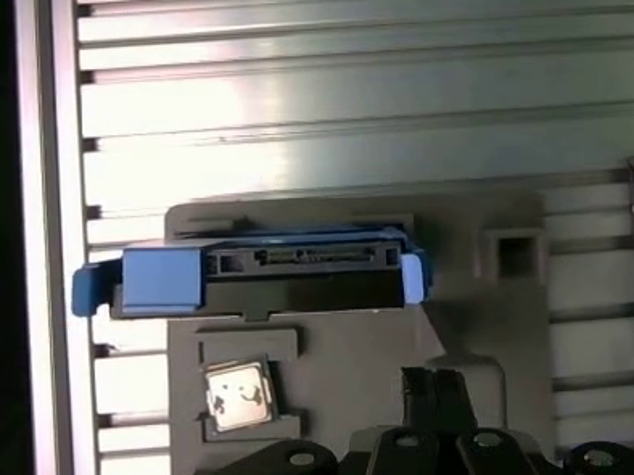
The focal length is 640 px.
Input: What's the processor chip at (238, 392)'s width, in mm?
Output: For the processor chip at (238, 392), the width is 36 mm.
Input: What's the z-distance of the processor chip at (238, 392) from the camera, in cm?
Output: The distance from the camera to the processor chip at (238, 392) is 34 cm.
